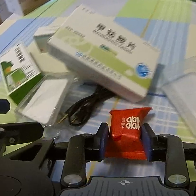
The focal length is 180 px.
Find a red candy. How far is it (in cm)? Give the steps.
Position in the image: (126, 132)
Edge pixels: (126, 159), (130, 108)
Apparent size = sqrt((130 - 126)**2 + (159 - 108)**2) = 51 px
True size ~ 4.1 cm
Depth = focal length * true size / apparent size = 180 * 4.1 / 51 = 14.5 cm
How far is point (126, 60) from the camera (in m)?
0.200
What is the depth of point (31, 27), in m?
0.368
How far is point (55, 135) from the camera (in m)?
0.187
